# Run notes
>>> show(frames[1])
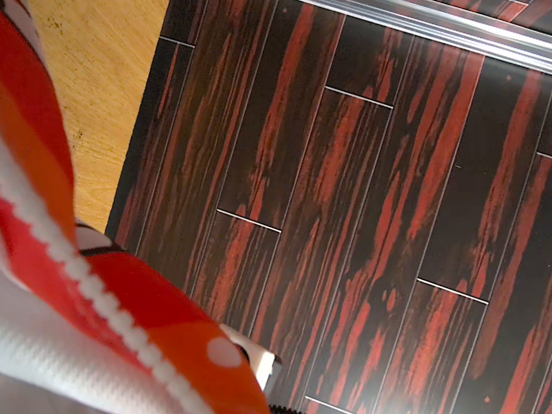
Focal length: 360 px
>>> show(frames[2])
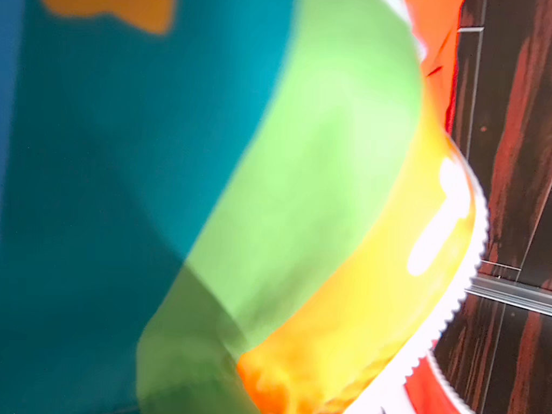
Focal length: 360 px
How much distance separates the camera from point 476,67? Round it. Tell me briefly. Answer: Roughly 19 inches.
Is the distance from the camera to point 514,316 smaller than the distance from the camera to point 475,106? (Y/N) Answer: N
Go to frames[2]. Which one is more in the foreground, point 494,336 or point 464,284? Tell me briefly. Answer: Should be point 464,284.
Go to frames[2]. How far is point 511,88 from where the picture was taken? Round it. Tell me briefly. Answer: I'd say 19 inches.
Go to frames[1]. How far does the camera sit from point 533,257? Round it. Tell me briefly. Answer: It's roughly 22 inches from the lens.
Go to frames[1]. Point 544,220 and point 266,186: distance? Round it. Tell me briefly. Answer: That's roughly 17 inches.
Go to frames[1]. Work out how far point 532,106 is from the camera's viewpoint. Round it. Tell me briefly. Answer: I'd say 23 inches.
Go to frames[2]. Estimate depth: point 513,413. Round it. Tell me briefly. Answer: Its depth is about 25 inches.
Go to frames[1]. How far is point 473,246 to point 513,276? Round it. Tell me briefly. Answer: I get 3 inches.
